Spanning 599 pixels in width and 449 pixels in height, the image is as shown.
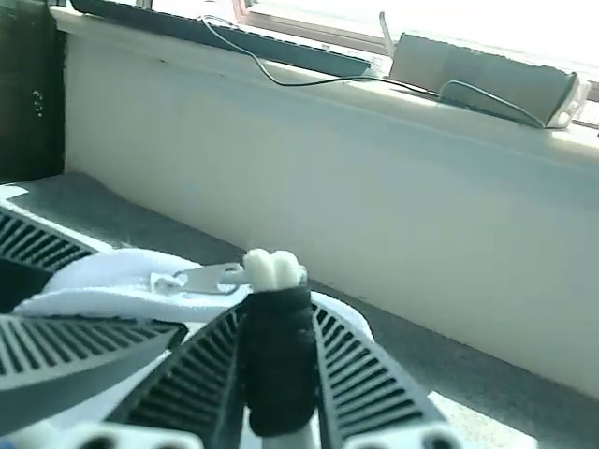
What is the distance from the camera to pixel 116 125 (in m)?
0.66

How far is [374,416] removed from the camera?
81 mm

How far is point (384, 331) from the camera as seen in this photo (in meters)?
0.52

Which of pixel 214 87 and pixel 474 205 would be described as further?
pixel 214 87

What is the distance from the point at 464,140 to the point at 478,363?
25.6cm

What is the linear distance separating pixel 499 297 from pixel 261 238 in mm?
314

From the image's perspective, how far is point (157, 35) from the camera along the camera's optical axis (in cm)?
55.3

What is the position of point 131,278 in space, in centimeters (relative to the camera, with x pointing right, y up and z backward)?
(-5.6, -1.7, -13.2)

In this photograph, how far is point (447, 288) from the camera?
505mm

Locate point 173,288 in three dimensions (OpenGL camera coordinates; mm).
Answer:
(-44, -21, -136)

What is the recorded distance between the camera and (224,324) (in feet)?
0.36

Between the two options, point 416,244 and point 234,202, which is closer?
point 416,244

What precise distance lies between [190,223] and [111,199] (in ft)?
0.58

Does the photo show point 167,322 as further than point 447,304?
No

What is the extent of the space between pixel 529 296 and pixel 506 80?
0.772ft

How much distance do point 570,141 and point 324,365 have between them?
426mm

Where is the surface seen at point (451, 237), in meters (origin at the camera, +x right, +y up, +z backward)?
(0.163, -0.014, -0.488)

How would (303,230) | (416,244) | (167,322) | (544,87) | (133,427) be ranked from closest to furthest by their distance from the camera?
(133,427)
(167,322)
(544,87)
(416,244)
(303,230)

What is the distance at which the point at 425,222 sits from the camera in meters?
0.50

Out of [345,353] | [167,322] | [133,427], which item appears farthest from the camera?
[167,322]

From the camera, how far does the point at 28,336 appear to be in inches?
4.46

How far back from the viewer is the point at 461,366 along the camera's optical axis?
48.1 cm

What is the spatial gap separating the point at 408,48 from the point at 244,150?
0.24 metres
